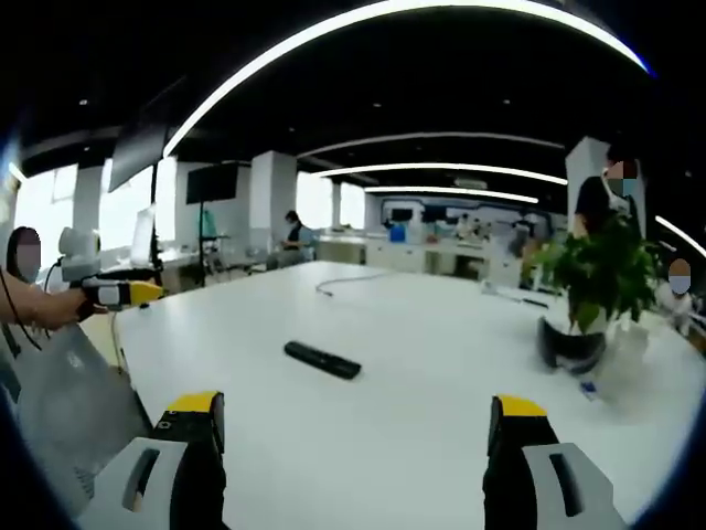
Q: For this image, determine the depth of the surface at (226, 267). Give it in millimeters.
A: Roughly 2302 mm
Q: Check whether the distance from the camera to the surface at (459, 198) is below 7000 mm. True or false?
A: True
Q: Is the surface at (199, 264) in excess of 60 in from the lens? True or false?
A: True
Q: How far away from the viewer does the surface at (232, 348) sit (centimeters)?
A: Roughly 40.7 cm
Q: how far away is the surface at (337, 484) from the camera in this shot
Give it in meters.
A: Roughly 0.167 m
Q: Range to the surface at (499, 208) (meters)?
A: Roughly 4.198 m
